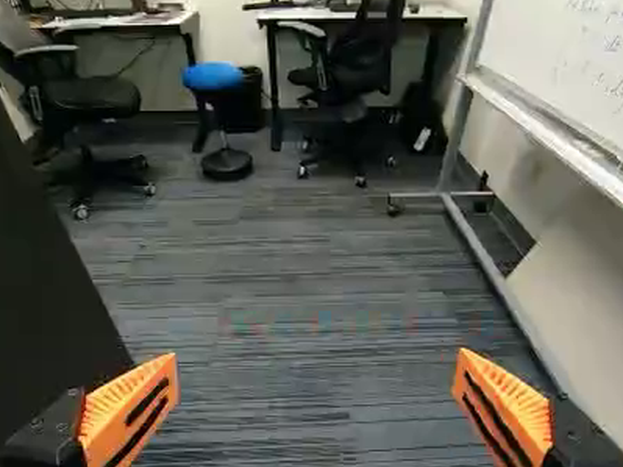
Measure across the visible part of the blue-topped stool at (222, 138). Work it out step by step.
Real size: about 60.9 cm
Opposite edges: (222, 63), (222, 180)
Size in the image = 180 - 63 = 117 px
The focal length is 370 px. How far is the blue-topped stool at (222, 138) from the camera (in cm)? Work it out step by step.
Depth = focal length * real size / size in the image = 370 * 60.9 / 117 = 192.6 cm
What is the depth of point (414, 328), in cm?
135.9
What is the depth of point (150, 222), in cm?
190.1
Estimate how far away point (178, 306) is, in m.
1.453
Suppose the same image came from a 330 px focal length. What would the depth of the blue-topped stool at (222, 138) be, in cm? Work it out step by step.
Depth = focal length * real size / size in the image = 330 * 60.9 / 117 = 171.8 cm
